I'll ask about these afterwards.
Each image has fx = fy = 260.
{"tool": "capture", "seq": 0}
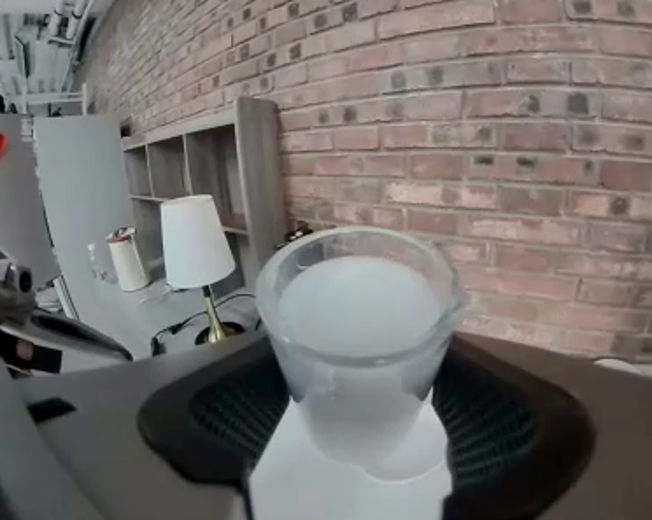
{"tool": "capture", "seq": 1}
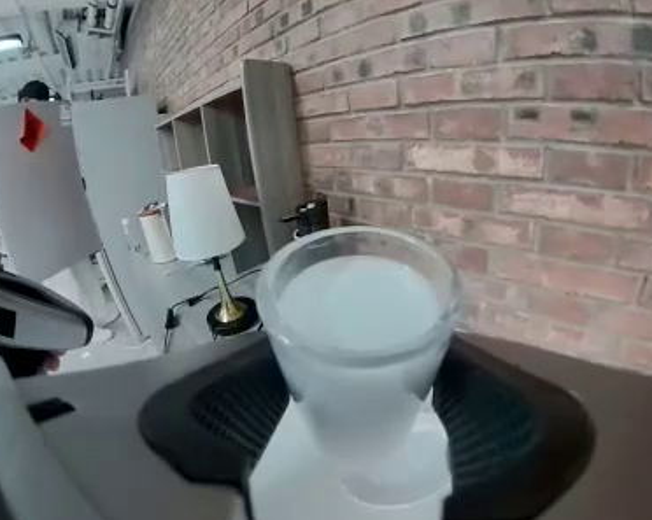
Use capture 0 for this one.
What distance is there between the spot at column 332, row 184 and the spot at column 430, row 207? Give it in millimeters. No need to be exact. Straight line: 245 mm.
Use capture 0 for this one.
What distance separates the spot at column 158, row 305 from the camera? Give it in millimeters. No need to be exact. It's 867 mm away.
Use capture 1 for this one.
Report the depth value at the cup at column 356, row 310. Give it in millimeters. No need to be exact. About 78 mm from the camera.
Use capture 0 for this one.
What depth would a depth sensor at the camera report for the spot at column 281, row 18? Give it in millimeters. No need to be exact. About 520 mm.
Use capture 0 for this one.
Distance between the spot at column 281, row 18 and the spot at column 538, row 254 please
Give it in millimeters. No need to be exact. Somewhere around 838 mm.
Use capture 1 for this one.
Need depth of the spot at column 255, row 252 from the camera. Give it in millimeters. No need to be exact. Estimated at 896 mm.
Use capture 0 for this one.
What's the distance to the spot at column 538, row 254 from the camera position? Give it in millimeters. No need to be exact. Approximately 417 mm.
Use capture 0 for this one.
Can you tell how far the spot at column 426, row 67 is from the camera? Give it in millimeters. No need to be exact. 395 mm, roughly.
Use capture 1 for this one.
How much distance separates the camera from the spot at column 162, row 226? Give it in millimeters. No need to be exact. Its depth is about 972 mm.
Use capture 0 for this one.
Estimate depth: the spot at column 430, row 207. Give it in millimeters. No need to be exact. 509 mm, roughly.
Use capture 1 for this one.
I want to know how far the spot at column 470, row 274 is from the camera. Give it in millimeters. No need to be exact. I'd say 449 mm.
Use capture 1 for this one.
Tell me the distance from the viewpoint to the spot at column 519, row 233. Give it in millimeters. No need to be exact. Close to 354 mm.
